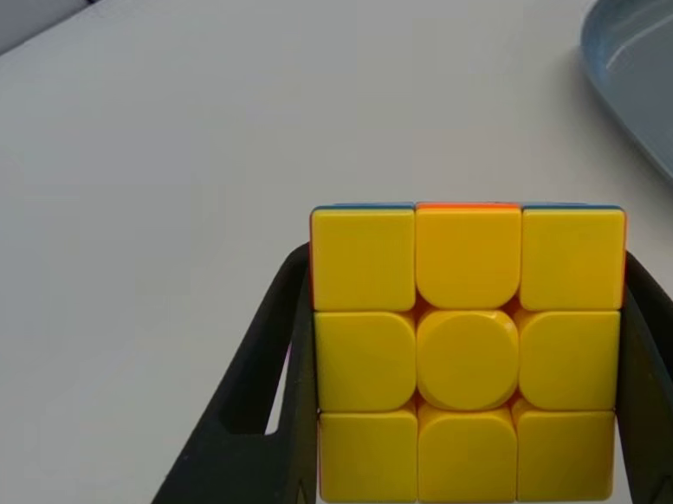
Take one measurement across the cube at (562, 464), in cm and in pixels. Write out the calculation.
Actual size ≈ 1.9 cm
Endpoints: (562, 412), (562, 500)
Apparent size = 500 − 412 = 88 px
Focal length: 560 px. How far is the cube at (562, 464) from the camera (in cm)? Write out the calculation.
Depth = focal length × actual size / apparent size = 560 × 1.9 / 88 = 12.1 cm
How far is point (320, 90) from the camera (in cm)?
29.5
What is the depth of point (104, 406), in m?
0.25
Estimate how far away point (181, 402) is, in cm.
24.8
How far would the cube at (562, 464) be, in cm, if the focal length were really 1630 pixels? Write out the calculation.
Depth = focal length × actual size / apparent size = 1630 × 1.9 / 88 = 35.2 cm
